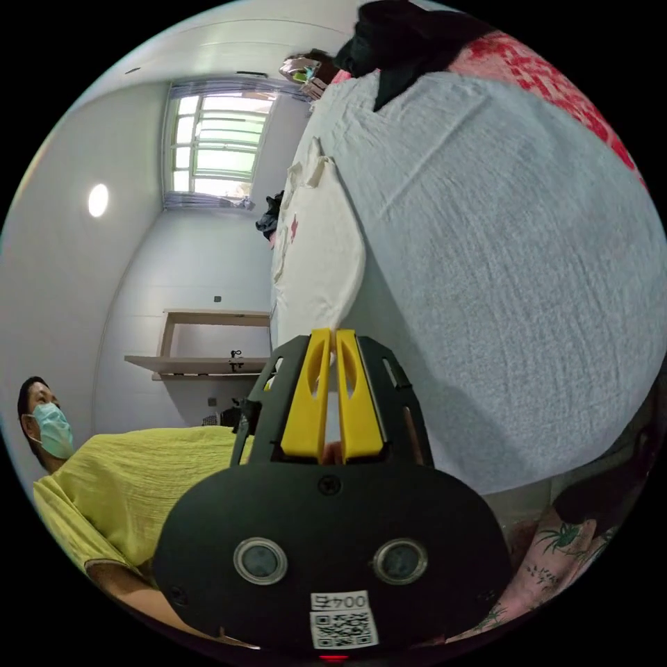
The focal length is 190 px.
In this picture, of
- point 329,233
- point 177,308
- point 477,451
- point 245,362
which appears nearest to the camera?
point 477,451

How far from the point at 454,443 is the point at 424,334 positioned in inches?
4.50

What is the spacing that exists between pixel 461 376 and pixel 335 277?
288 mm

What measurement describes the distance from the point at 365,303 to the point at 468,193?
0.635 feet

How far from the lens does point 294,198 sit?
0.739 metres

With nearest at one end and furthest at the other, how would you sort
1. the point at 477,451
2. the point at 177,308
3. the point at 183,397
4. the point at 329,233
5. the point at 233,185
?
the point at 477,451
the point at 329,233
the point at 183,397
the point at 177,308
the point at 233,185

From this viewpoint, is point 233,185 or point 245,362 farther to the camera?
point 233,185

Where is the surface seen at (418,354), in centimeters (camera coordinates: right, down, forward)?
(9.0, 1.6, 19.6)

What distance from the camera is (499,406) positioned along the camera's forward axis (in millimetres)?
116

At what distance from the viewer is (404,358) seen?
8.43 inches

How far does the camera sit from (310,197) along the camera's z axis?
0.525 metres

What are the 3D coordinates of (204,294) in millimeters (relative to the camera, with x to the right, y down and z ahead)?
(-2424, -838, 3101)

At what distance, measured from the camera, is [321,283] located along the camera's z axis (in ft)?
1.398

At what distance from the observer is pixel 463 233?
0.141 meters

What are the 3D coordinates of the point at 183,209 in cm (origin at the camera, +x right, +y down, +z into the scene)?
(-378.1, -324.4, 329.9)

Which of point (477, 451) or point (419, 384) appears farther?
point (419, 384)

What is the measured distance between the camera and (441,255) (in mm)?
166

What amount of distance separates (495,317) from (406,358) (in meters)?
0.106

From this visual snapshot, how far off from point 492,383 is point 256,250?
14.913 ft

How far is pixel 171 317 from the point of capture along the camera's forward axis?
9.029ft

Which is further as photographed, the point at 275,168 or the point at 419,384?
the point at 275,168

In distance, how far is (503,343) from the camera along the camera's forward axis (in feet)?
0.385

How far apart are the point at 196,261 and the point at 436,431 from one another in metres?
4.528
